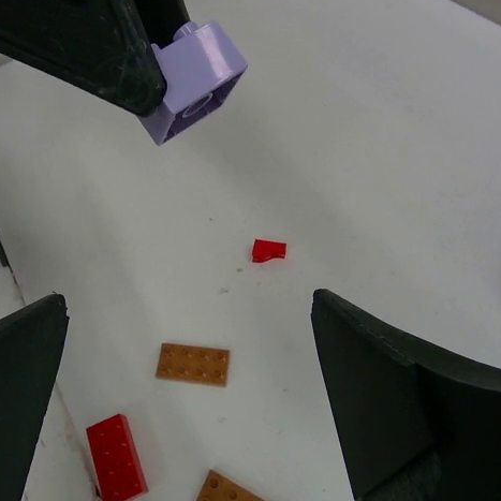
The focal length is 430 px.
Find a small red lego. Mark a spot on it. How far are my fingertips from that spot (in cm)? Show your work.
Where the fingertips would meet: at (188, 301), depth ≈ 14.9 cm
Small red lego: at (109, 437), depth ≈ 34.9 cm
Forward = object depth − fingertip depth = 34.9 − 14.9 = 20.0 cm
Right of the fingertips ≈ -7.3 cm
Down from the fingertips ≈ 13.9 cm
Distance = √(forward² + right² + down²) = √(20.0² + (-7.3)² + 13.9²) = 25.4 cm
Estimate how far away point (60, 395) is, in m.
0.390
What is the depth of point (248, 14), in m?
0.648
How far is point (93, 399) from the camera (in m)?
0.384
